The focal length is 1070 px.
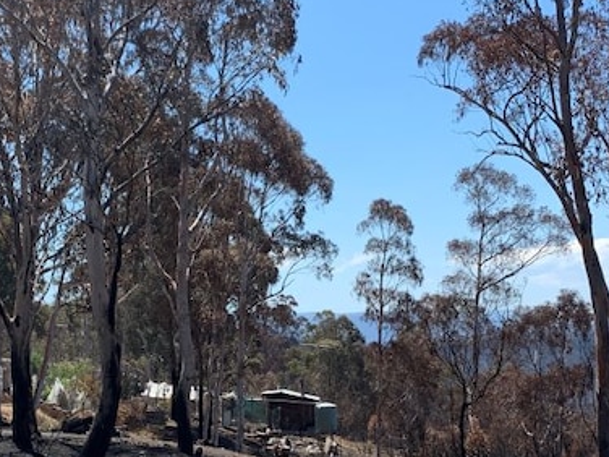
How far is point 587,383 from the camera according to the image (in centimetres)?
3724

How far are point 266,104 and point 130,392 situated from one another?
23.7 meters

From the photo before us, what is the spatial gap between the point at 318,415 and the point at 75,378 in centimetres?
1411

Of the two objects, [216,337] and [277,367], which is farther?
[277,367]

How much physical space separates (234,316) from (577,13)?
64.3 feet

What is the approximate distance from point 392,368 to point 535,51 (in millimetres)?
22250

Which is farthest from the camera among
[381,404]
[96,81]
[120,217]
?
[381,404]

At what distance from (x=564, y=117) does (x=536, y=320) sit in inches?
843

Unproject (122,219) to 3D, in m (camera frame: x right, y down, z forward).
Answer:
(-3.86, -0.19, 22.46)

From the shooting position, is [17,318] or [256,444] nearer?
[17,318]

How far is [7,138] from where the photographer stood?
19108mm

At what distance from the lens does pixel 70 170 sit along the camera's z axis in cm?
2035

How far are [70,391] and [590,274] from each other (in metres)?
26.2

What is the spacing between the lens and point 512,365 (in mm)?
38455

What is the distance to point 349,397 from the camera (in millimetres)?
56660

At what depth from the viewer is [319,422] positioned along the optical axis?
52.1 meters

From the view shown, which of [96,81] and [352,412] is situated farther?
[352,412]

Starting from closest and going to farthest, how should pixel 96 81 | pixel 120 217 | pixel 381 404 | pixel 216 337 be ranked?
pixel 96 81 < pixel 120 217 < pixel 216 337 < pixel 381 404

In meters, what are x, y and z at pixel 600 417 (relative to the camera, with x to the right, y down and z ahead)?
(4.25, 2.75, 16.09)

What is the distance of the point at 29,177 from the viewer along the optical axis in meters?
18.6

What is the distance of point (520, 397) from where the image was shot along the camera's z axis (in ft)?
121

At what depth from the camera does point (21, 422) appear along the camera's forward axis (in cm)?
1666

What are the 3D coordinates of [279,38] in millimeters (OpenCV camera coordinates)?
(-451, -3258, 18601)
